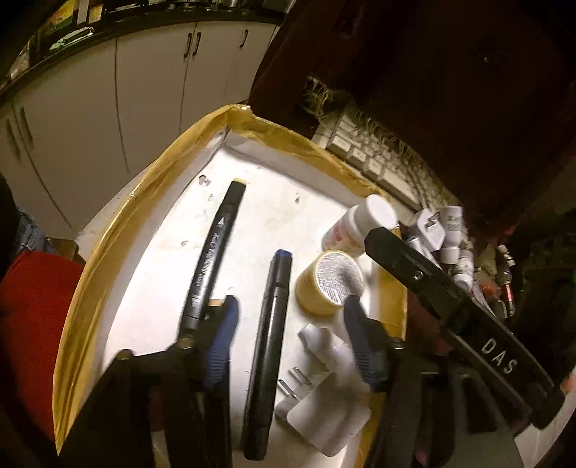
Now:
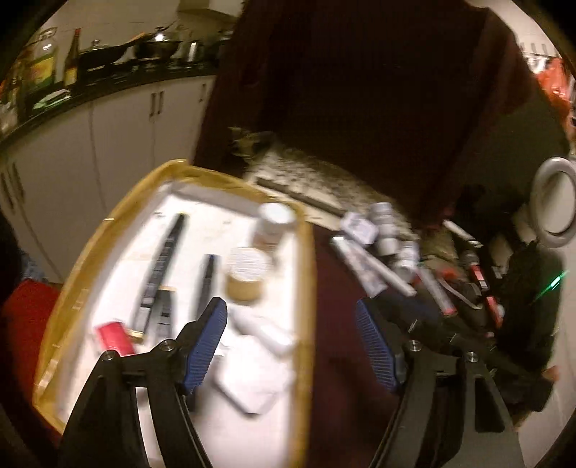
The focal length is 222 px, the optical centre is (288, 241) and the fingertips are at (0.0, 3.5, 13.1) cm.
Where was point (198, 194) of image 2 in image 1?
[260, 155]
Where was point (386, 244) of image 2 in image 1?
[451, 252]
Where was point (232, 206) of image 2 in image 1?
[305, 180]
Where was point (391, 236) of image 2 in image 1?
[457, 244]
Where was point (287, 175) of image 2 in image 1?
[362, 149]
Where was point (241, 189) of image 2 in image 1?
[323, 161]
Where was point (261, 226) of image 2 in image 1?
[353, 220]
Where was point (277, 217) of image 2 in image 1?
[382, 217]
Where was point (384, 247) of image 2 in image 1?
[449, 255]
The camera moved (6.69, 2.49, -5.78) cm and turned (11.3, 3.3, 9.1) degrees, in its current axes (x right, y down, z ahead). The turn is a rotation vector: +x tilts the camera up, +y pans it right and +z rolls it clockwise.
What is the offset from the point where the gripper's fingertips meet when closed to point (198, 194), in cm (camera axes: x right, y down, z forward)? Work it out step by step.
Match in image 1: (260, 155)
Lens distortion: too large to triangulate
Depth by eye ≈ 25.1 cm
Right of the camera ≈ -11.0 cm
Down from the camera ≈ -5.7 cm
Offset = (right, down, depth) − fingertips = (-11.0, -5.7, 25.1) − (0.0, 3.5, 13.1) = (-11.0, -9.2, 12.0) cm
Between the fingers? no
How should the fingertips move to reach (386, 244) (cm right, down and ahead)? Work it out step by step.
Match in image 1: (451, 252)
Lens distortion: too large to triangulate
Depth by eye ≈ 31.2 cm
Right of the camera ≈ 14.9 cm
Down from the camera ≈ 0.5 cm
Offset = (right, down, depth) − fingertips = (14.9, 0.5, 31.2) − (0.0, 3.5, 13.1) = (14.9, -3.0, 18.1) cm
Between the fingers? no
